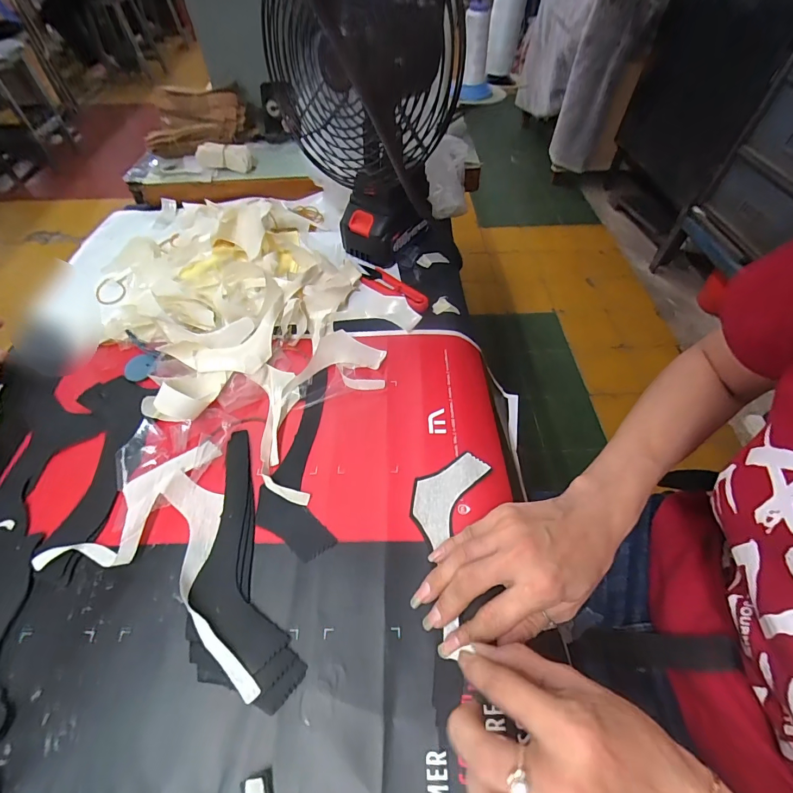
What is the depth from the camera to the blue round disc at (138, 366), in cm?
42.1
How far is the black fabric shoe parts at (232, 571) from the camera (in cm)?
30.5
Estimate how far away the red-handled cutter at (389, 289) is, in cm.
48.9
